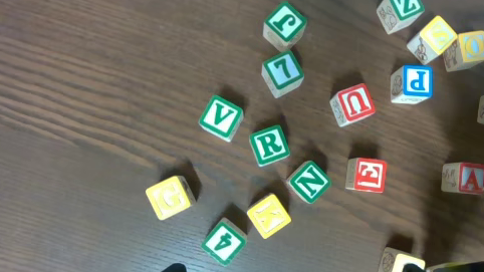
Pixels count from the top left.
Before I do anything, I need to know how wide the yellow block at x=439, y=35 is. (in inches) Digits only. 1
